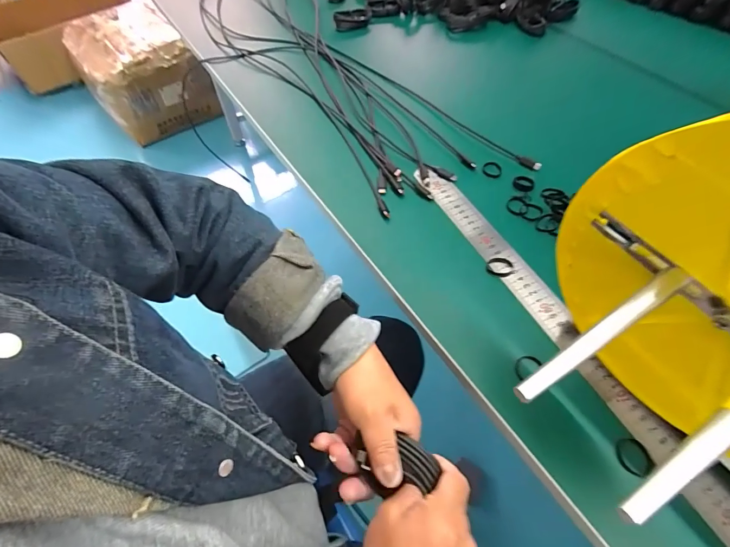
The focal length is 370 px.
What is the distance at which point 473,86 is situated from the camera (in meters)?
0.805

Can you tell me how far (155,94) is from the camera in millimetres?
1717

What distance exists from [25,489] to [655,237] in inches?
11.73

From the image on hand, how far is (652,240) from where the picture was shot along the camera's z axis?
0.208m

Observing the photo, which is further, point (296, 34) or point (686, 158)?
point (296, 34)

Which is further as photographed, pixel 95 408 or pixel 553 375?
pixel 553 375

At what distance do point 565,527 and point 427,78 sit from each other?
1058 millimetres

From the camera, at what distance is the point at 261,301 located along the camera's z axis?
293 millimetres

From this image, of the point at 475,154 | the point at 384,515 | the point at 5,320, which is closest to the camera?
the point at 5,320

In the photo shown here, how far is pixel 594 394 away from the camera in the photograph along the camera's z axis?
1.090 feet

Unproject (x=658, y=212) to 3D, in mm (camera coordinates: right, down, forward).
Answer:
(156, -32, 198)

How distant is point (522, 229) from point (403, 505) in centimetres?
33.0

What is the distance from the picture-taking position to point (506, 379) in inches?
13.66

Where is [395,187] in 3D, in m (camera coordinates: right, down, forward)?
(0.039, -0.111, 0.479)

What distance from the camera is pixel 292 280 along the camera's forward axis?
30.1 centimetres

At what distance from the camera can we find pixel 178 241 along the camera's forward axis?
0.267 meters

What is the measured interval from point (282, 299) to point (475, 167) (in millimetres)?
338

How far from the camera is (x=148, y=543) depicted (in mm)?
159

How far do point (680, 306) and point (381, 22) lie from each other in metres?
0.801

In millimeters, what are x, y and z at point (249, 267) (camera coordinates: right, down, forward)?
(-93, -5, 298)

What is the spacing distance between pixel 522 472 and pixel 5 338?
1.070 meters

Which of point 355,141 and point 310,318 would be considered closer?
point 310,318

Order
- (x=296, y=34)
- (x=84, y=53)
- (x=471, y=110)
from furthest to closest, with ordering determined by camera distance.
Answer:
(x=84, y=53) → (x=471, y=110) → (x=296, y=34)
